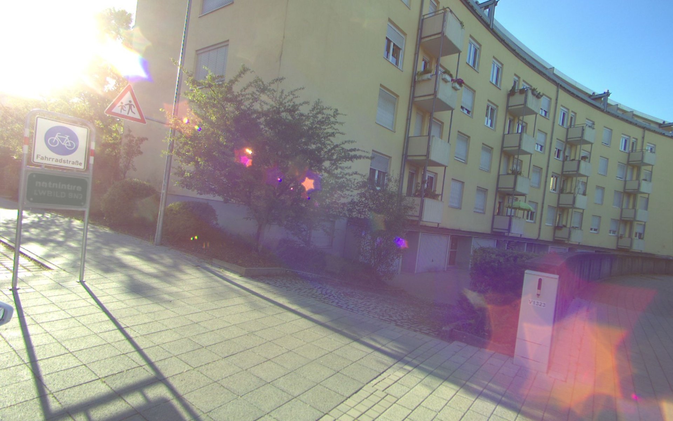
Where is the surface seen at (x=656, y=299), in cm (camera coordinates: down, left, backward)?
(228, -947, -1029)

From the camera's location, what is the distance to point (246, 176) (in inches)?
274

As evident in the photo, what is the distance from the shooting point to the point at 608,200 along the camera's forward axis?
34.2 metres

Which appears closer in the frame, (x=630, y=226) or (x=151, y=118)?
(x=151, y=118)

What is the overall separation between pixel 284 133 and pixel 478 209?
18.7 meters

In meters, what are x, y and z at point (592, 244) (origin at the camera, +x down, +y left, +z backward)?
(2.23, -24.66, -33.49)

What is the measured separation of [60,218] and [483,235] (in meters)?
22.2

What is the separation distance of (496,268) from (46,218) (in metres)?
13.5

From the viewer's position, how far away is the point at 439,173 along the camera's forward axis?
63.8 feet

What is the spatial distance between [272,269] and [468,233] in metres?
18.1

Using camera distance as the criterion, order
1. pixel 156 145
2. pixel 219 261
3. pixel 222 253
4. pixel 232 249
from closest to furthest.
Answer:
pixel 219 261, pixel 222 253, pixel 232 249, pixel 156 145

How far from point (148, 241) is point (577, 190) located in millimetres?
35286

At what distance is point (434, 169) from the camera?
752 inches

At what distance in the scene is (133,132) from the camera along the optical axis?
16404mm

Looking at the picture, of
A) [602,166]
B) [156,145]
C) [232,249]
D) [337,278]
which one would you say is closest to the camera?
[232,249]

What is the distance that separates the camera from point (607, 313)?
697 centimetres

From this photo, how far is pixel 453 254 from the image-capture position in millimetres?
22081

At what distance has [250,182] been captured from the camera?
7208mm

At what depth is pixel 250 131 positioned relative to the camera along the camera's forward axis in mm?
7565

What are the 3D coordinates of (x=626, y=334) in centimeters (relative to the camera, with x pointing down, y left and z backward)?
(173, -453, -543)

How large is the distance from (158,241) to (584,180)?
36345mm

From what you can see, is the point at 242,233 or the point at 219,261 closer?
the point at 219,261
